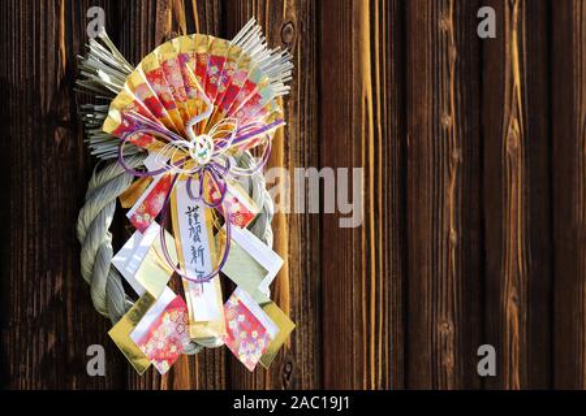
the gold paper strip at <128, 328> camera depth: 4.4 ft
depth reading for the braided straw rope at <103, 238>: 4.4 ft
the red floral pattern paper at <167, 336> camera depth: 4.5 ft
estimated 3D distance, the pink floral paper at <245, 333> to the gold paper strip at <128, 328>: 0.5 ft
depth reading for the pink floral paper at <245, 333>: 4.5 ft
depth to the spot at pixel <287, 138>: 4.7 ft
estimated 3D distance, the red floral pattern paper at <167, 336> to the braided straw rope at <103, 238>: 0.4 ft
